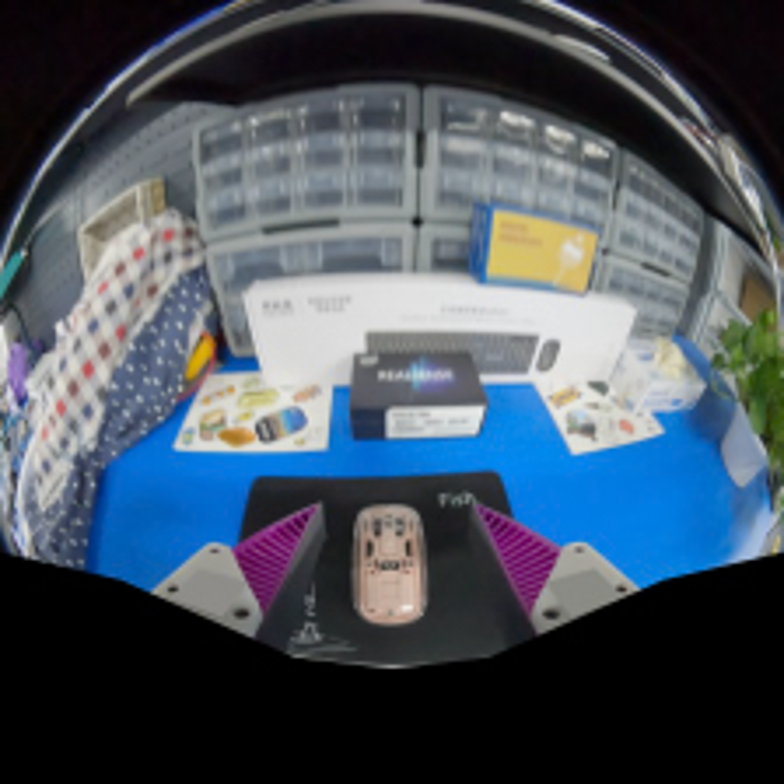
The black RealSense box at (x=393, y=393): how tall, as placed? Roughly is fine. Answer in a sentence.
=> The black RealSense box at (x=393, y=393) stands 6 cm high.
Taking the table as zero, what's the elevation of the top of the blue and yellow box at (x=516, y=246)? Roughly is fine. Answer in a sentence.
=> Measured up from the table, the highest point of the blue and yellow box at (x=516, y=246) is at 23 cm.
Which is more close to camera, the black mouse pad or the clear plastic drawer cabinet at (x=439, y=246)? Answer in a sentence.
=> Comparing the black mouse pad with the clear plastic drawer cabinet at (x=439, y=246), the nearer to the camera is the black mouse pad.
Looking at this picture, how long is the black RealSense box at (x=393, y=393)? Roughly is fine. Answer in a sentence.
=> The actual length of the black RealSense box at (x=393, y=393) is close to 14 cm.
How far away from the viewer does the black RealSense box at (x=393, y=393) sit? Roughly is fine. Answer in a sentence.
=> From the lens, the black RealSense box at (x=393, y=393) is about 32 cm away.
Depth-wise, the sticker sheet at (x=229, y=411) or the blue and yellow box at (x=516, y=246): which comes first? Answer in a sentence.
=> Weighing the sticker sheet at (x=229, y=411) against the blue and yellow box at (x=516, y=246) for camera distance, the nearer is the blue and yellow box.
